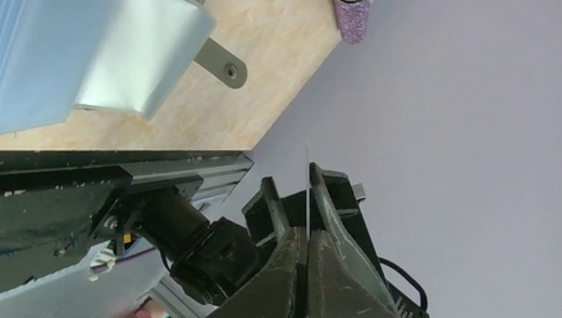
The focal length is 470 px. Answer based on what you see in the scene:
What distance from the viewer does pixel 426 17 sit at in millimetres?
742

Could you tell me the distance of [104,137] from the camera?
0.36 m

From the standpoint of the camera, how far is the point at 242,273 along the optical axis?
480 millimetres

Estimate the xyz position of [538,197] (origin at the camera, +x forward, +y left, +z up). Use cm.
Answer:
(70.8, -40.4, -6.0)

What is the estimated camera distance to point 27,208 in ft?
1.12

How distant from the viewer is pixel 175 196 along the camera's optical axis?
538 mm

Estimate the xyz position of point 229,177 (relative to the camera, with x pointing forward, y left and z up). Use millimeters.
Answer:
(748, 81, -31)

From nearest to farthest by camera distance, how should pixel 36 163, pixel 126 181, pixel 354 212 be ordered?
pixel 354 212, pixel 36 163, pixel 126 181

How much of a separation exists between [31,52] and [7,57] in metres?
0.01

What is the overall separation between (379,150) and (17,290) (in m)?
0.54

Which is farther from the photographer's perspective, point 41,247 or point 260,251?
point 41,247

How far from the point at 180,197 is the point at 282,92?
0.23m

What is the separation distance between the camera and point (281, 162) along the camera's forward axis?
31.71 inches

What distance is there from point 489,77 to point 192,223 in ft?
1.68

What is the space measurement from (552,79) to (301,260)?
2.408 ft

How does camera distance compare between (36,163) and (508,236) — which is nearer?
(36,163)

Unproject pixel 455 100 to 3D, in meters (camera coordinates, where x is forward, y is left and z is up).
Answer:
(0.734, -0.278, 0.094)

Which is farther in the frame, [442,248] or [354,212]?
[442,248]

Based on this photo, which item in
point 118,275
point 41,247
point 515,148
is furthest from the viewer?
point 515,148

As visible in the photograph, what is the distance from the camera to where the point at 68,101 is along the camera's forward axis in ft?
0.86

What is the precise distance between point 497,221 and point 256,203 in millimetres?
581

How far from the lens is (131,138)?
0.40m

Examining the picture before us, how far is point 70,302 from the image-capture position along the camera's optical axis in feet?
1.82
